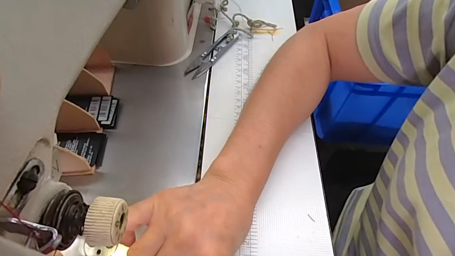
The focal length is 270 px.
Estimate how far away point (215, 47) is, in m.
0.357
